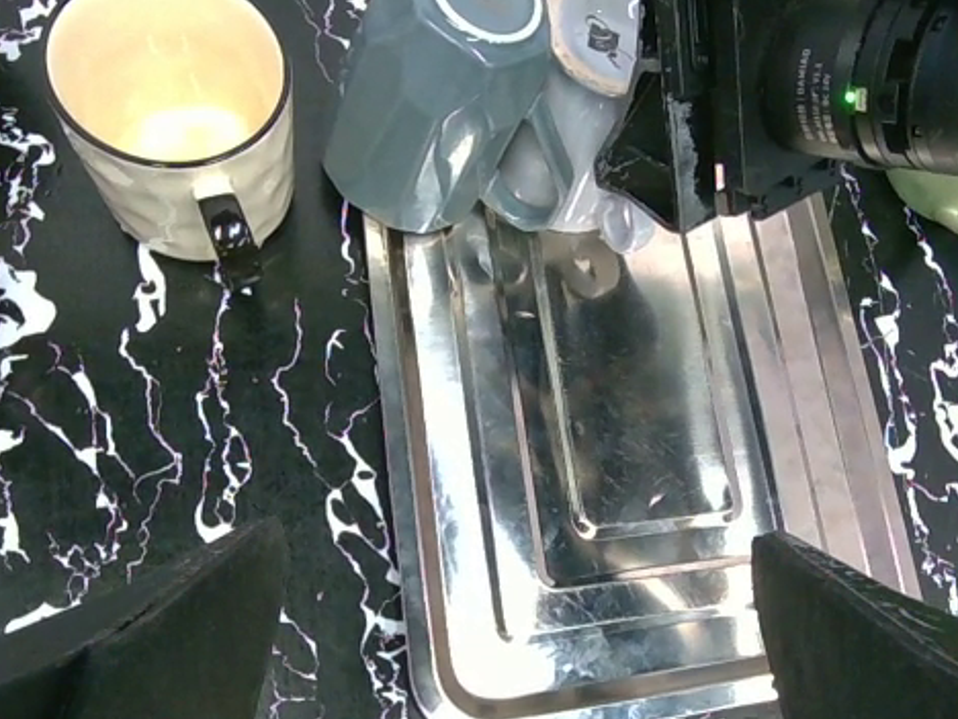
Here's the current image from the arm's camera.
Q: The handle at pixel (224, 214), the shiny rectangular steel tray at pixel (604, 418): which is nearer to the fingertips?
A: the handle
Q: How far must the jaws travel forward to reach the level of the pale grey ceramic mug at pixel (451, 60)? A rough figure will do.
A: 9 inches
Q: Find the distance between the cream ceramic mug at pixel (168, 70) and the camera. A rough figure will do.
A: 14 inches
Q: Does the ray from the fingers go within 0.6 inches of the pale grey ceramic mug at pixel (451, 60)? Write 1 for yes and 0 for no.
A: 0
